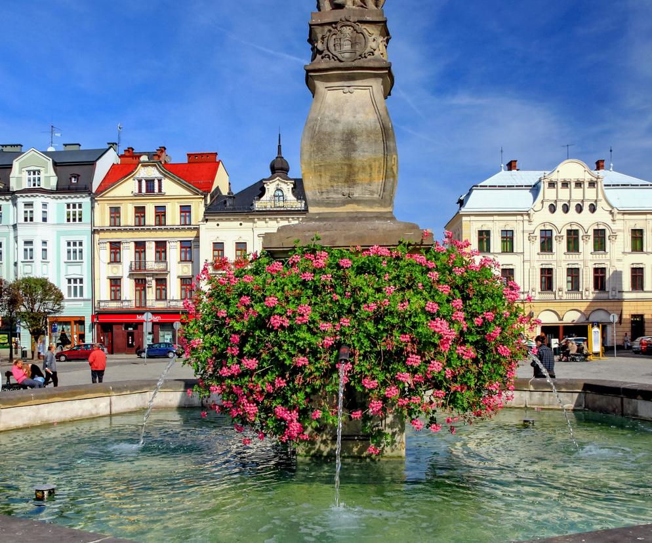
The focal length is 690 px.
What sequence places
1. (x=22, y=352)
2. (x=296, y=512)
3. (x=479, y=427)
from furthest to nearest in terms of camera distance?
(x=22, y=352) > (x=479, y=427) > (x=296, y=512)

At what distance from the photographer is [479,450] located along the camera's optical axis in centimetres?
851

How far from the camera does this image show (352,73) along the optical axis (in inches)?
336

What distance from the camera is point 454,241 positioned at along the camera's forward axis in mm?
7707

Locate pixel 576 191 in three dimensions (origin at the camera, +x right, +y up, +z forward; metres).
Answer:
(19.49, 6.24, 53.81)

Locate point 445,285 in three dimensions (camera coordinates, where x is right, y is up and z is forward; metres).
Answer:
(1.17, -0.14, 6.77)

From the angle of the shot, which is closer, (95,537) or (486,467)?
(95,537)

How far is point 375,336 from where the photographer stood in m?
6.39

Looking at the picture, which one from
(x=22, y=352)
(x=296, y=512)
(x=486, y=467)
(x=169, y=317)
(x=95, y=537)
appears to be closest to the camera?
(x=95, y=537)

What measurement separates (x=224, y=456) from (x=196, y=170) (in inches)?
2150

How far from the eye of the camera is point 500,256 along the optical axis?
54156 mm

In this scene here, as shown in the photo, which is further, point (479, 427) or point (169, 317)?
point (169, 317)

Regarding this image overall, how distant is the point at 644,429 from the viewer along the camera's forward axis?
9.66 m

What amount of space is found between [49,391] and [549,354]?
374 inches

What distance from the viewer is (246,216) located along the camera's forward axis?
5572 centimetres

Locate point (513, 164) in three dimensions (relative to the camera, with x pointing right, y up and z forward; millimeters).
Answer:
(16233, 9207, 59844)

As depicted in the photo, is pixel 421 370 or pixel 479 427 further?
pixel 479 427

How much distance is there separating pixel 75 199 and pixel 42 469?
177ft

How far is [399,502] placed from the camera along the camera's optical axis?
6.19 meters

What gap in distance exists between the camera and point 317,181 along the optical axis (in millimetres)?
8594

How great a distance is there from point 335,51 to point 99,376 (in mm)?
12329

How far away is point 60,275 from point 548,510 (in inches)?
2235

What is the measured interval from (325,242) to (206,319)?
1586 mm
